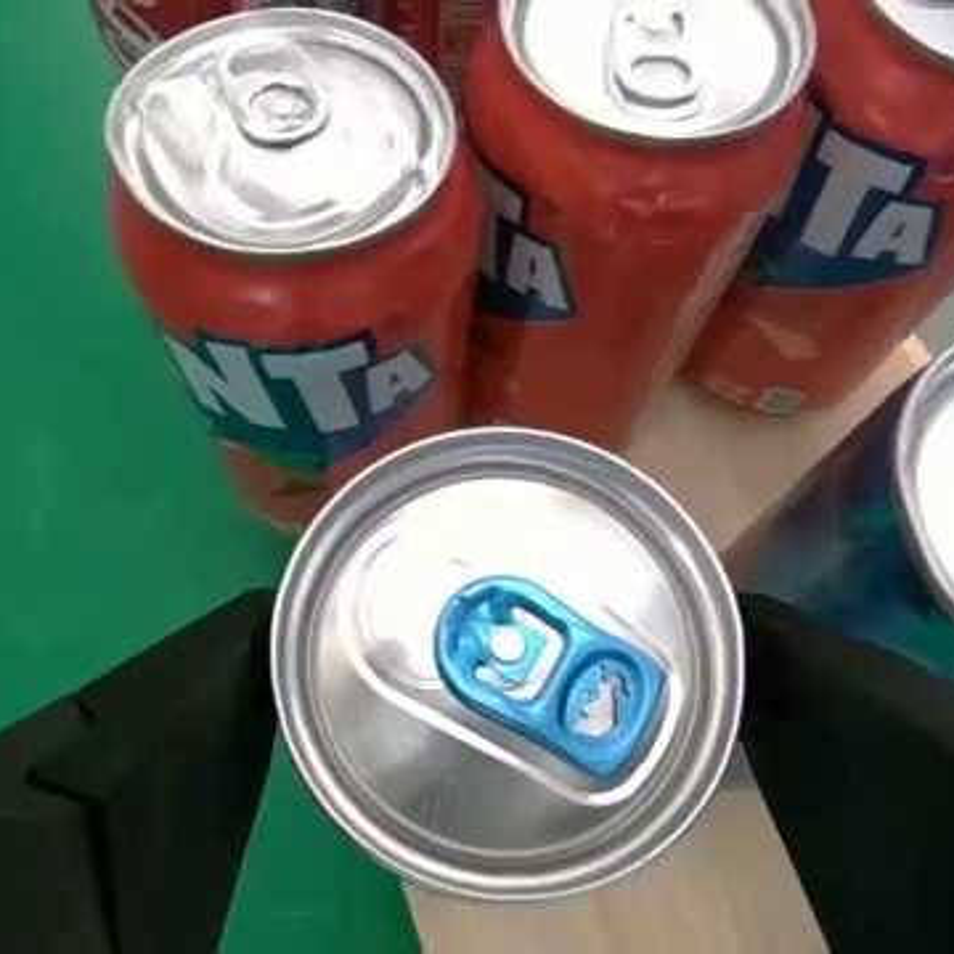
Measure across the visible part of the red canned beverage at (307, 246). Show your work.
Actual span ≈ 6.0 cm
Edge pixels: (155, 322), (471, 165)
Apparent span = √((471 − 155)² + (322 − 165)²) = 353 px
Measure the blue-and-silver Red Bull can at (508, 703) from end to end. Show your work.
Actual span ≈ 5.1 cm
Edge pixels: (508, 430), (508, 899)
Apparent span = 899 − 430 = 469 px
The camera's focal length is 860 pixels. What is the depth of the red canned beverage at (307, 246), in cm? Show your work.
Distance from the camera = focal length × actual span ÷ apparent span = 860 × 6.0 ÷ 353 = 14.6 cm
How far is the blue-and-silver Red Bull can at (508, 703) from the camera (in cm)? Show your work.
Distance from the camera = focal length × actual span ÷ apparent span = 860 × 5.1 ÷ 469 = 9.4 cm
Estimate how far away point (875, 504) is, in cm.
11.0
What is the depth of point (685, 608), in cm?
9.7
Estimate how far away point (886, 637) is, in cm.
11.3
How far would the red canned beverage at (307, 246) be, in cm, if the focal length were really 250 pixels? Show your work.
Distance from the camera = focal length × actual span ÷ apparent span = 250 × 6.0 ÷ 353 = 4.2 cm
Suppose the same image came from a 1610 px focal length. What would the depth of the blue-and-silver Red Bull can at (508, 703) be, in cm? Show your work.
Distance from the camera = focal length × actual span ÷ apparent span = 1610 × 5.1 ÷ 469 = 17.5 cm
